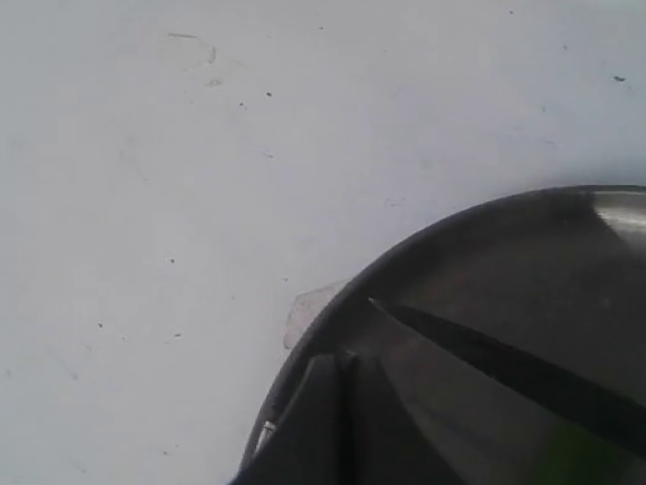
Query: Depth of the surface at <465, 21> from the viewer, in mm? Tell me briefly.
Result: The surface at <465, 21> is at a depth of 319 millimeters.
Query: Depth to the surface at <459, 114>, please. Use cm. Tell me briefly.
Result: The surface at <459, 114> has a depth from the camera of 29.3 centimeters.
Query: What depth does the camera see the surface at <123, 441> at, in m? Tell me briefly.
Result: The distance from the camera to the surface at <123, 441> is 0.243 meters.
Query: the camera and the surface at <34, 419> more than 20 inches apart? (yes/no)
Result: no
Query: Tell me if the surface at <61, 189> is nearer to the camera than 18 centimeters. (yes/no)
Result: no
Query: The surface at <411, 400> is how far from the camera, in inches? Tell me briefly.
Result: The distance between the lens and the surface at <411, 400> is 9.0 inches.
